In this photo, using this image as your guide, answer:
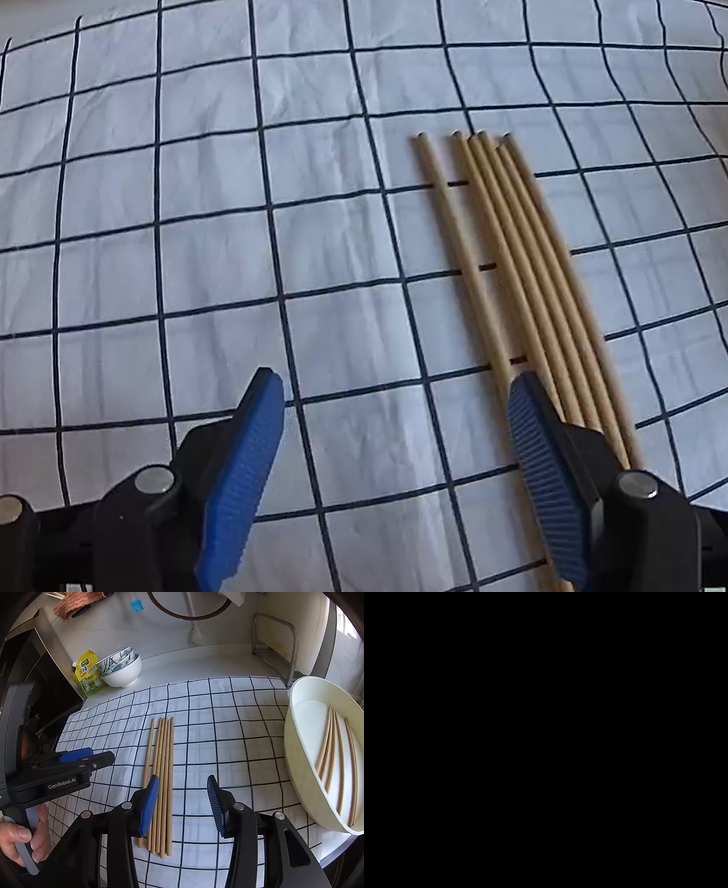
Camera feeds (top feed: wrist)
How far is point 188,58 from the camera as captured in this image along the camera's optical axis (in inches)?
8.72

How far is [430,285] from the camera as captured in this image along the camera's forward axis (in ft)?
0.66

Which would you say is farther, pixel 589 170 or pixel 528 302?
pixel 589 170

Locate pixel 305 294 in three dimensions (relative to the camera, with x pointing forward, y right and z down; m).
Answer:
(0.194, -0.022, 0.000)

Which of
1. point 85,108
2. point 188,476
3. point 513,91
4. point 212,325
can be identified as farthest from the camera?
point 513,91

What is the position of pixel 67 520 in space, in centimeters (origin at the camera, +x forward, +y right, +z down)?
(7.3, -5.0, 3.9)

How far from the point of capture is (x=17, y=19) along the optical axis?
0.24 m

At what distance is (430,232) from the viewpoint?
0.21 m

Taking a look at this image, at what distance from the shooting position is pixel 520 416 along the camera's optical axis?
0.11m

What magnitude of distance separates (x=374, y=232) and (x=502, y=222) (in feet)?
0.17

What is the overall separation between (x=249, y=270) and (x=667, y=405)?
0.579 ft

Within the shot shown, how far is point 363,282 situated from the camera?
0.20 m

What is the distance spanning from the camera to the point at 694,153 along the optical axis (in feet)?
0.77

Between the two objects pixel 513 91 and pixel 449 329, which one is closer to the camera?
pixel 449 329

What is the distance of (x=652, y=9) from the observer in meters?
0.24

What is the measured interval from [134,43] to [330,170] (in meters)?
0.12

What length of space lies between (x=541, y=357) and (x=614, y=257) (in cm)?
6.2

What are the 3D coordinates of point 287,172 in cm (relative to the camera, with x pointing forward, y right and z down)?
(21.2, -3.2, -5.0)

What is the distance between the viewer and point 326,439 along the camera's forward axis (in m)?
0.18

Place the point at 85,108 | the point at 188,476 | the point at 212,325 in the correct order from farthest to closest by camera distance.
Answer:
the point at 85,108 → the point at 212,325 → the point at 188,476

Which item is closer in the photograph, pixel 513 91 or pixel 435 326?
pixel 435 326

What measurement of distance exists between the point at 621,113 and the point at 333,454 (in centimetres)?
21.5

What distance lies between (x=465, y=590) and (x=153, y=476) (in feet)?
0.43
